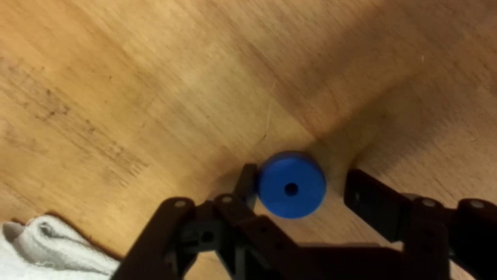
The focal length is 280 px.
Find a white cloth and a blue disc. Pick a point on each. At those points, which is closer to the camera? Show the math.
White cloth: at (45, 251), depth ≈ 17.6 cm
Blue disc: at (292, 181), depth ≈ 15.0 cm
Compare the depths: 15.0 < 17.6
Closer to the camera: blue disc
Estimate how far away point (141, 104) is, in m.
0.155
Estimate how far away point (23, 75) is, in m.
0.154
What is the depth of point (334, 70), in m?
0.144
